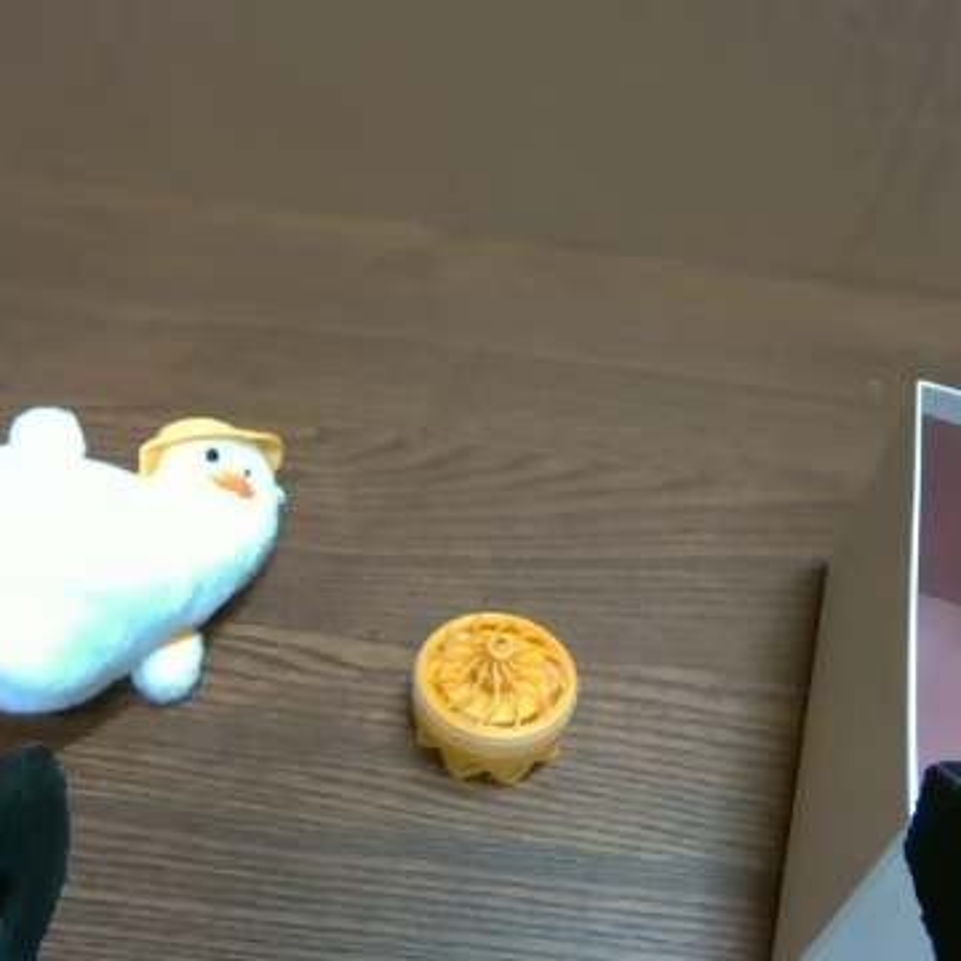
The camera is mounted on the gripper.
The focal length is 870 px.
Not the length, the width: how wide is the small yellow round toy? Measure in cm. Digits only.
Answer: 4.9
